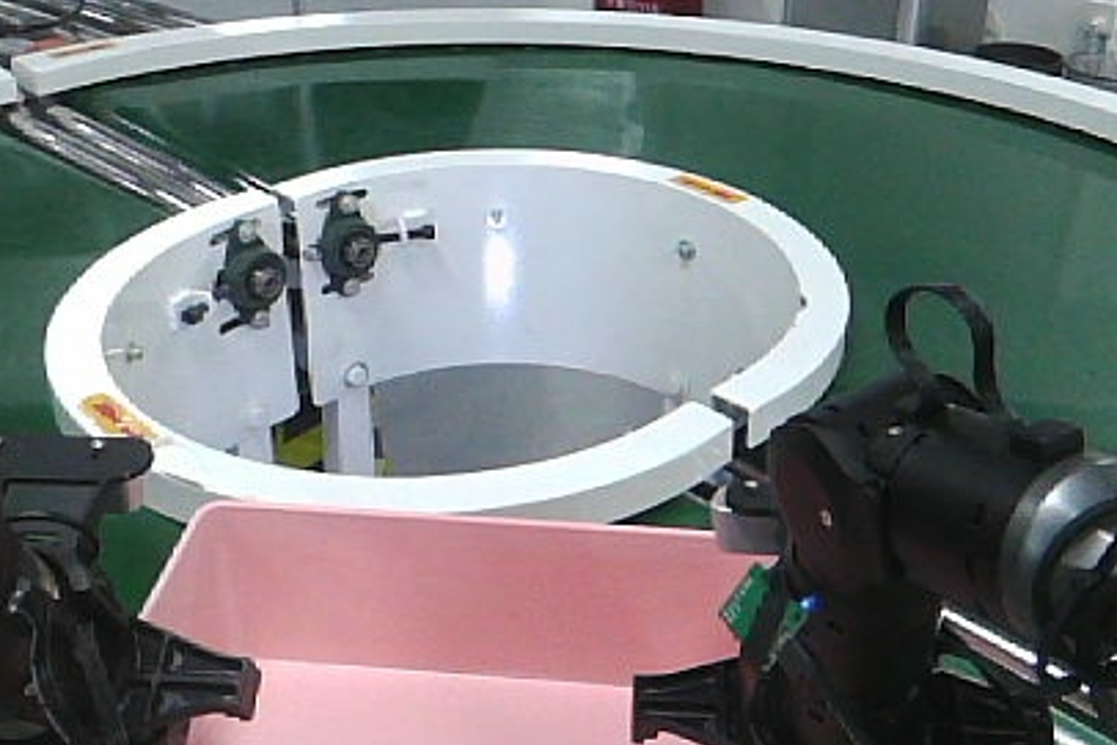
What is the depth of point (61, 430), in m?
0.969
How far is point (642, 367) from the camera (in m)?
1.389
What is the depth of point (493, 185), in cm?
135.0
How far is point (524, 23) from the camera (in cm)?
181.7
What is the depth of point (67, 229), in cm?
132.3
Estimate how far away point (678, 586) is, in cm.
70.6
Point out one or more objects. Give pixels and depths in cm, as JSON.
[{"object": "white inner conveyor ring", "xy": [408, 336], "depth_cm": 140.2}]
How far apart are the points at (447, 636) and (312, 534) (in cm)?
9.3
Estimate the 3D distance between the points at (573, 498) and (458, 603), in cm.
14.0
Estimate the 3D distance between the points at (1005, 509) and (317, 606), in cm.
45.8
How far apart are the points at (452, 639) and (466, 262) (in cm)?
69.3
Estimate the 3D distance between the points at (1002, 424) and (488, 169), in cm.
99.6
